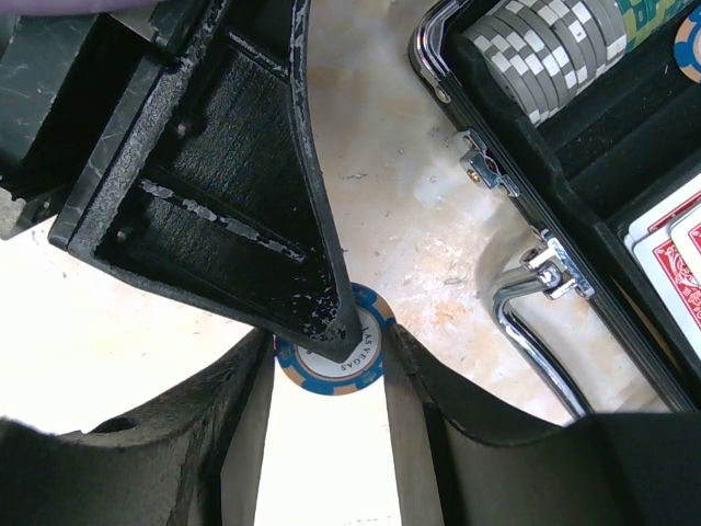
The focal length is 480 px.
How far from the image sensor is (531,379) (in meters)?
0.22

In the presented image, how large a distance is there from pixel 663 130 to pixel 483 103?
8.1cm

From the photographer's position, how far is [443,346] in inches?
8.42

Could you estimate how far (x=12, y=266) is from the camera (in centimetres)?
20.2

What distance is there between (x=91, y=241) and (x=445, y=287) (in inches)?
5.64

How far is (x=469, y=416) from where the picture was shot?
0.248 ft

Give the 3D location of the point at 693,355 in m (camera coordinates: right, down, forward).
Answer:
(0.133, 0.036, 0.184)

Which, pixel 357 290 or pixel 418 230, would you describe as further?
pixel 418 230

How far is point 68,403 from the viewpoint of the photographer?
0.717ft

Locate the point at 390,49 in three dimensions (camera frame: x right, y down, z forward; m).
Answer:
(0.015, -0.082, 0.182)

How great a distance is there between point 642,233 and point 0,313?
267 millimetres

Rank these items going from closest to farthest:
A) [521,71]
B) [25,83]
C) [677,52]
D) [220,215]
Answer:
[25,83] → [220,215] → [521,71] → [677,52]

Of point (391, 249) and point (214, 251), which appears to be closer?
point (214, 251)

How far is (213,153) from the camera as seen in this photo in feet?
0.36

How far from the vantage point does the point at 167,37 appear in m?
0.09

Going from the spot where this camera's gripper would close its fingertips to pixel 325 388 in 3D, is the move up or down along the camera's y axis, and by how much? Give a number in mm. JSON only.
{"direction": "down", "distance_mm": 19}

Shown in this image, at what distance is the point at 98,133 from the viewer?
103 mm

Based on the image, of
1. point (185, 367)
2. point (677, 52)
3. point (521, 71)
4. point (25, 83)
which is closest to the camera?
point (25, 83)

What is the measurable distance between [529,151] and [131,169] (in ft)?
0.39

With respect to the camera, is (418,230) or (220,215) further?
(418,230)

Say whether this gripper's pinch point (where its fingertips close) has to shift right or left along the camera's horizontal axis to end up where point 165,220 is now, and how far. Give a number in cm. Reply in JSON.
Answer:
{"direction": "left", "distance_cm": 3.8}

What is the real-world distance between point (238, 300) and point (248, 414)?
0.116ft

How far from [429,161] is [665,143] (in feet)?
0.29

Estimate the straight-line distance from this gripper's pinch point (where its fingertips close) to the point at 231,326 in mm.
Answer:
77

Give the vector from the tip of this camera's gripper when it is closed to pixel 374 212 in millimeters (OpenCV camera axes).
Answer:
(16, -43, 49)

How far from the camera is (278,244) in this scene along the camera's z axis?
0.402 feet

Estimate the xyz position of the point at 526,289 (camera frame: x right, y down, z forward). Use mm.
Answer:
(67, 10, 181)
